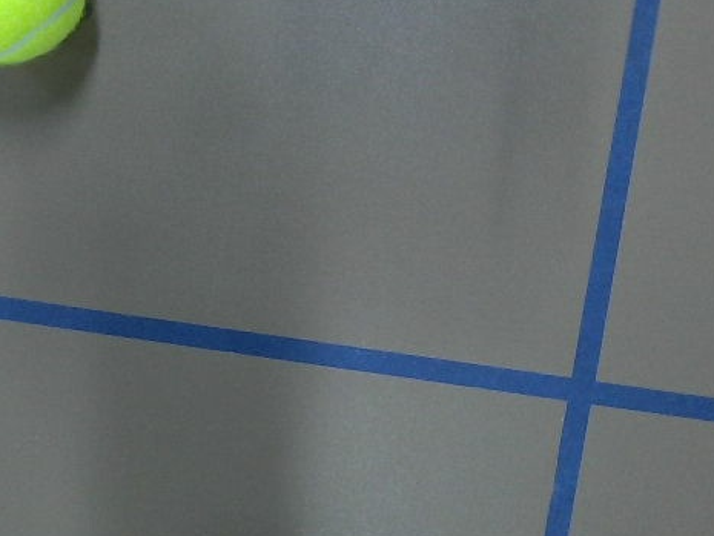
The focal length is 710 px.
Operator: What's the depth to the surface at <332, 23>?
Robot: 30.0 centimetres
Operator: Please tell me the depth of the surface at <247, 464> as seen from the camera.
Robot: 30.7 centimetres
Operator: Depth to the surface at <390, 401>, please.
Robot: 30.7 centimetres
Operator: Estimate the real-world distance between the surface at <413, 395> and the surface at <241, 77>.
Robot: 15.5 centimetres
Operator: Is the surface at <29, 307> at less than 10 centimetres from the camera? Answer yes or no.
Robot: no
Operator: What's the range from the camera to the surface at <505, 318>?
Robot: 30.6 centimetres
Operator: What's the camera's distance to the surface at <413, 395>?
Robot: 30.7 centimetres
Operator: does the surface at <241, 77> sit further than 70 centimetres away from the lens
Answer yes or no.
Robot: no
